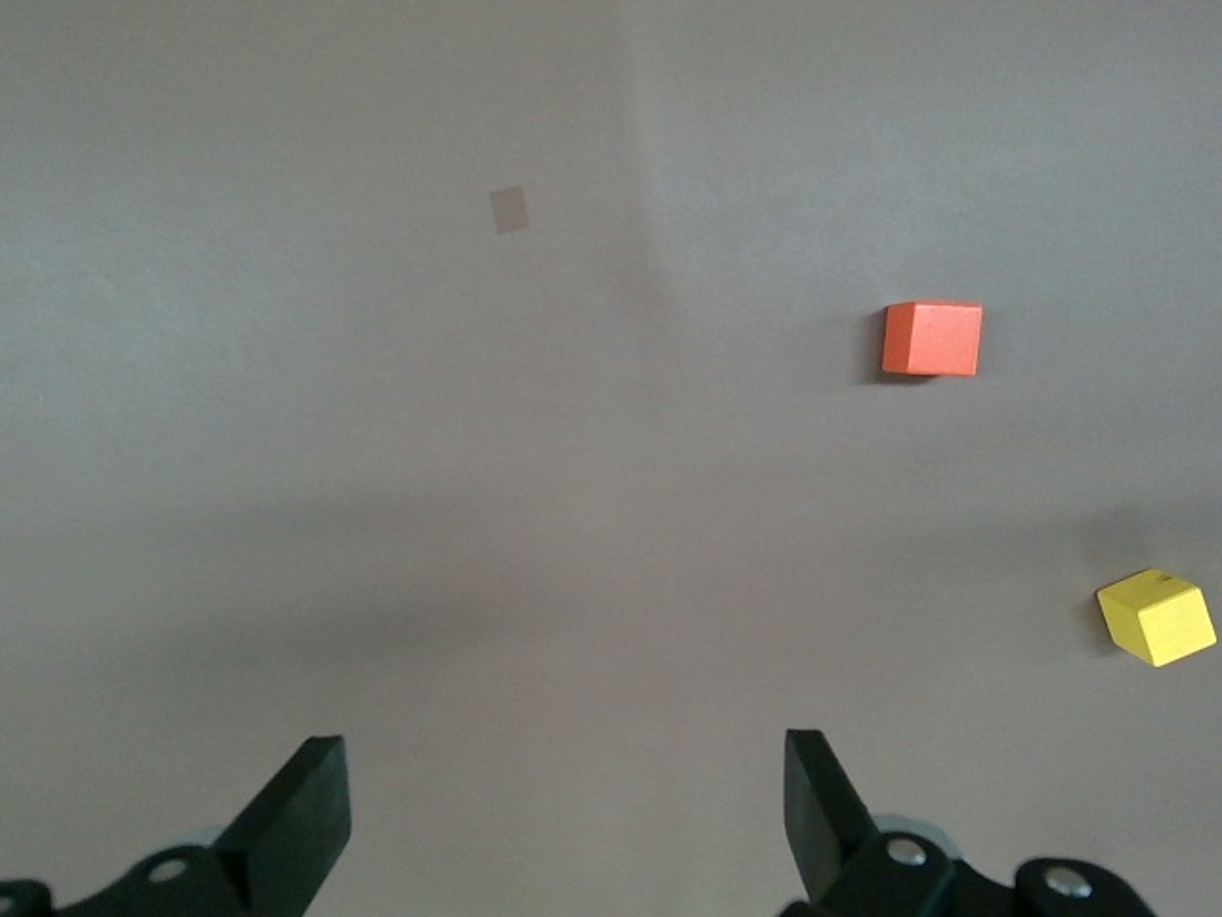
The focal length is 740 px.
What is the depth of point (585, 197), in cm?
52.6
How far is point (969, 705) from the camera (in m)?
0.602
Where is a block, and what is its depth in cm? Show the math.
Pixel: (1156, 612)
Opposite edges: (1140, 574), (1174, 659)
Apparent span = sqrt((1174 - 1140)^2 + (659 - 574)^2) = 92 px
Physical span: about 6.5 cm
Distance from the camera = focal length * physical span / apparent span = 740 * 6.5 / 92 = 52.3 cm
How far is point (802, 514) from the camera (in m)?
0.571
